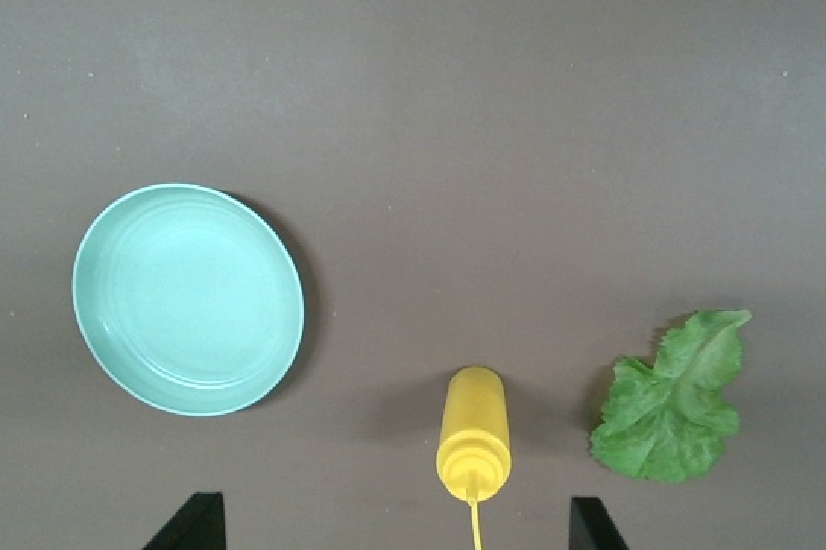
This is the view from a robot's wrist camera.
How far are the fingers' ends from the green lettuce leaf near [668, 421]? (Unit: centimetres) ~38.5 cm
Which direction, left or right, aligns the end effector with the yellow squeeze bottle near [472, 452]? right
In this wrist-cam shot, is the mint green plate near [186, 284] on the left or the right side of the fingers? left
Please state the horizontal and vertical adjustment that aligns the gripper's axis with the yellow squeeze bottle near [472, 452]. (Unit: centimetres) right by 2.9 cm; down by 4.2 cm
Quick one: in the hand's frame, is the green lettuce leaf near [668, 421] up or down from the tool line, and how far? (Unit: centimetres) down by 8.3 cm
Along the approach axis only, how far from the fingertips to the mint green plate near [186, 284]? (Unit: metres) ~0.345 m
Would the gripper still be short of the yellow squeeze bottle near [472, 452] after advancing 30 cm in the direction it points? no
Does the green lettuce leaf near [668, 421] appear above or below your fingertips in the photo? above
